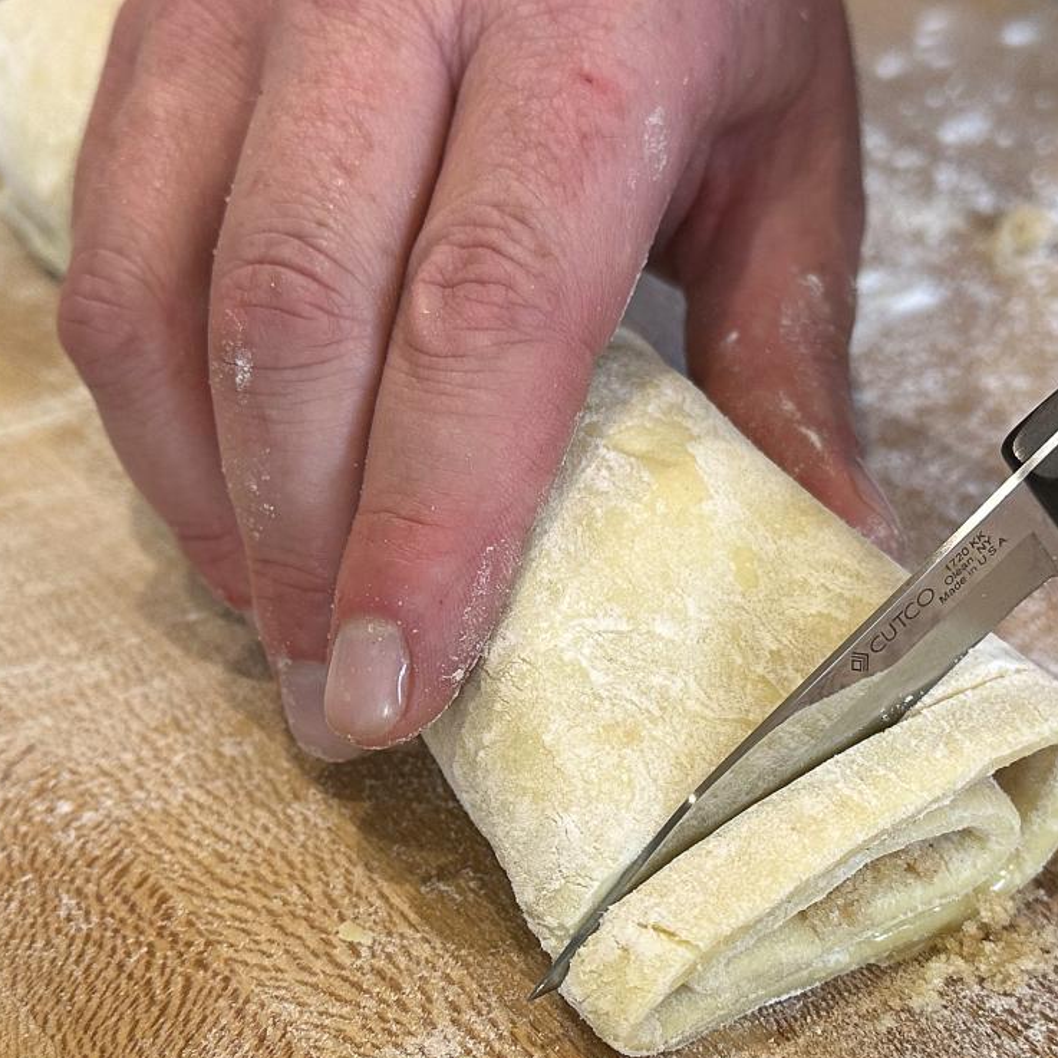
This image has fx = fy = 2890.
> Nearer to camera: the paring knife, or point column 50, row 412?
the paring knife
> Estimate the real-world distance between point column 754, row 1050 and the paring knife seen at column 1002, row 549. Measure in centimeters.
6.1cm
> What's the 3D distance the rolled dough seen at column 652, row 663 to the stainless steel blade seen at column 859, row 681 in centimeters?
2.5cm
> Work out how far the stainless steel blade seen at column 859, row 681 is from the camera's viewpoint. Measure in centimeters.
30.7cm
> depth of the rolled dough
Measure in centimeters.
32.0cm
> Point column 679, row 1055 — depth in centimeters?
31.2cm
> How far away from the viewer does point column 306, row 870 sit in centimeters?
33.5cm
